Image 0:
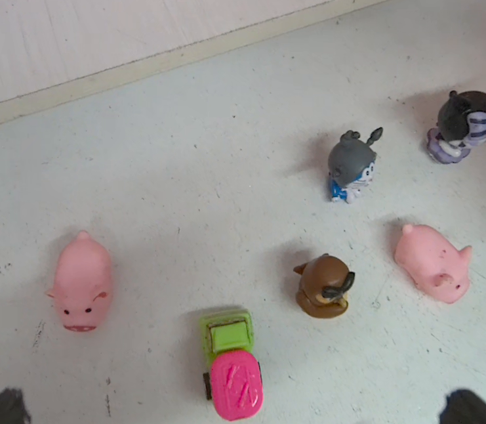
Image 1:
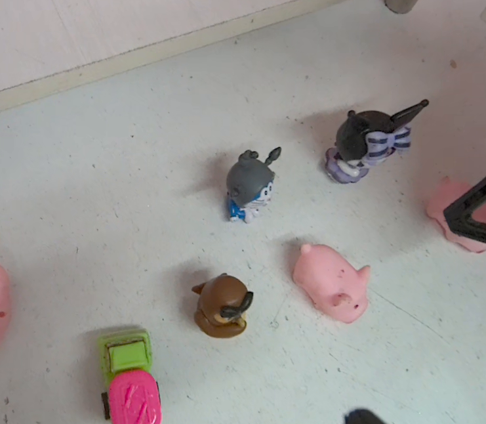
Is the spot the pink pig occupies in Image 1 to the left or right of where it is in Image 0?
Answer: Left.
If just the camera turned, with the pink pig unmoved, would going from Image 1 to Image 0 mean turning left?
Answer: Yes.
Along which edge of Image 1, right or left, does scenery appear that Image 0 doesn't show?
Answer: Right.
